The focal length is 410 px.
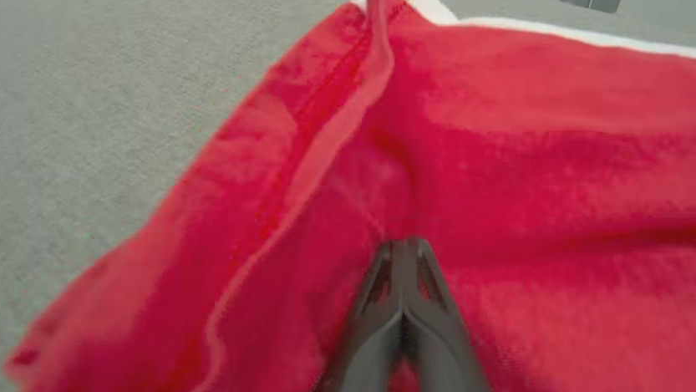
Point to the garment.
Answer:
[630, 195]

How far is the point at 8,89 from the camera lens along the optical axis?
242 mm

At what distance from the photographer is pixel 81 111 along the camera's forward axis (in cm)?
21.5

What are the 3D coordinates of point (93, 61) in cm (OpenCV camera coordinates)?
(-14.5, -7.6, 25.1)

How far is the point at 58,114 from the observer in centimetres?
21.5

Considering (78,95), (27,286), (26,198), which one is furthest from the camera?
(78,95)

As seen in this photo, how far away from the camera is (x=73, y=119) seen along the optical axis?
0.691 feet

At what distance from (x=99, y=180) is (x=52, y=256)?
0.119ft

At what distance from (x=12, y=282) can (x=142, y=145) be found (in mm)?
70

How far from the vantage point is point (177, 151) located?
0.182m

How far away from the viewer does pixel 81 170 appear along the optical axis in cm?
18.3

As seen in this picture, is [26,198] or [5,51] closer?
[26,198]

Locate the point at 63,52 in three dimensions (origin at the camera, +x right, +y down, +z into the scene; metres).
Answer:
(-0.171, -0.086, 0.265)

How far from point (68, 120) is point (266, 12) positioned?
13.1 centimetres

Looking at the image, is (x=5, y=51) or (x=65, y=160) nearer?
(x=65, y=160)

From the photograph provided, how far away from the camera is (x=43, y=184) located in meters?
0.180

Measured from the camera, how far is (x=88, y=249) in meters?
0.152

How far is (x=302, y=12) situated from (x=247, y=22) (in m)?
0.034
